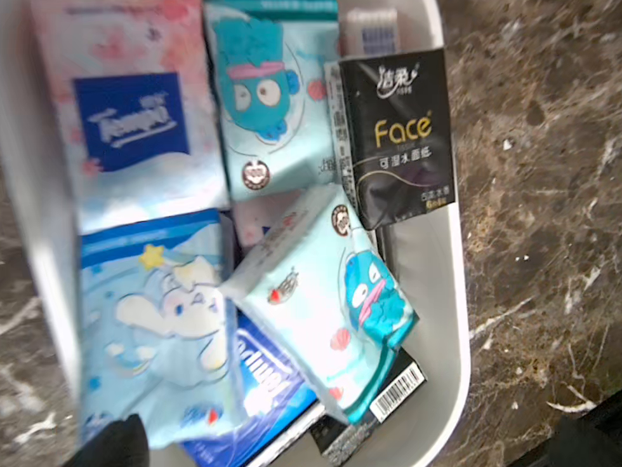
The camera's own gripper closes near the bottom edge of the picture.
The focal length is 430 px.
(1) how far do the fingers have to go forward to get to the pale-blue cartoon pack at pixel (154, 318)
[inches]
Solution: Around 2.0 inches
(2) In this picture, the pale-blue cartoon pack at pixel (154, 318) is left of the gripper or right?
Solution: Left
